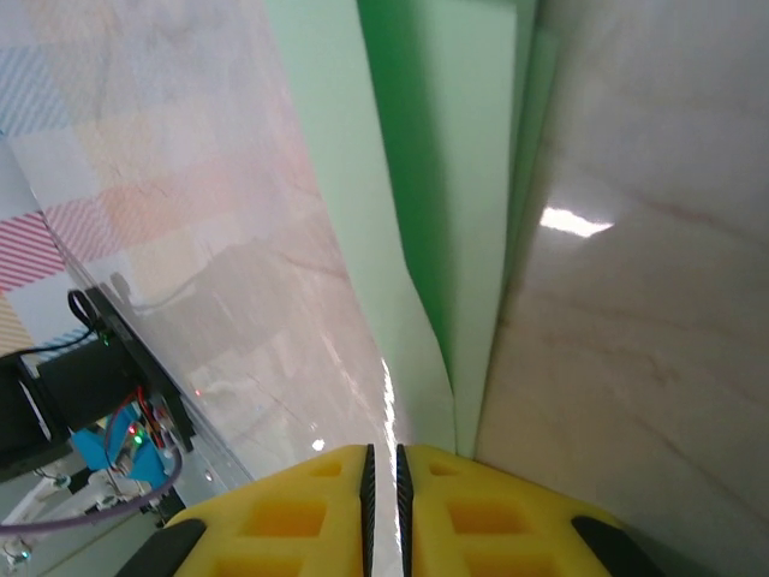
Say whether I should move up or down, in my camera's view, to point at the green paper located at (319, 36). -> up
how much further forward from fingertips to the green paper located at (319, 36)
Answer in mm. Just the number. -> 6
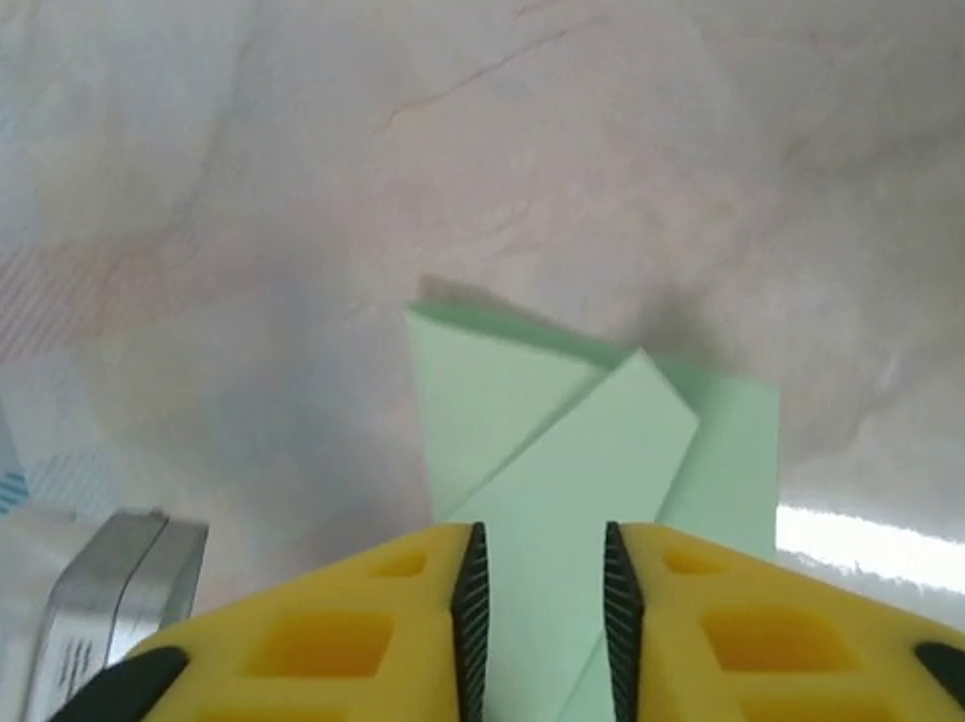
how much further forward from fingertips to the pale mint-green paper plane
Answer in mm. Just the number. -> 66
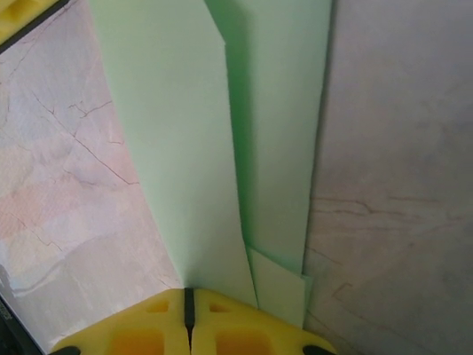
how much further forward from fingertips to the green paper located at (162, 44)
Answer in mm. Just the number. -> 8
